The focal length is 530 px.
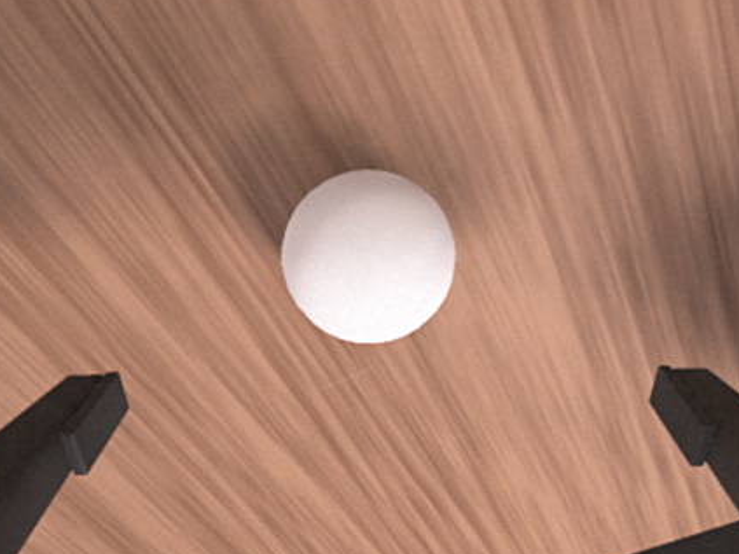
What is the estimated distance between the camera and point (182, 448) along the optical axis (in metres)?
0.182

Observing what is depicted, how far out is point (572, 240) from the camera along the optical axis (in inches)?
5.65

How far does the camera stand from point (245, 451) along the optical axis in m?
0.182

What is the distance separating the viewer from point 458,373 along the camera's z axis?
16.6cm

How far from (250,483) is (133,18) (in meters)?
0.147

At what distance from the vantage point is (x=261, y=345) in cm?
16.1

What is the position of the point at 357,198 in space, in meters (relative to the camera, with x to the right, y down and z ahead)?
(-0.002, -0.016, 0.108)

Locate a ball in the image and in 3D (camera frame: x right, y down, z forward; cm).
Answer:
(367, 256), at (0.0, -0.4, 10.4)

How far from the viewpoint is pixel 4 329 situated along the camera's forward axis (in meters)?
0.159

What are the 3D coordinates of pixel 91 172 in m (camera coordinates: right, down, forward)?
(-0.069, -0.026, 0.136)

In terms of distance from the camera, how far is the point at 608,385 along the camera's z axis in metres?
0.168

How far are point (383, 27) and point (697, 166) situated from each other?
8.8 centimetres

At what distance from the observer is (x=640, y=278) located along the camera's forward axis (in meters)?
0.149

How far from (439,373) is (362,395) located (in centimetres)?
2.6

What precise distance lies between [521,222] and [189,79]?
0.090 meters
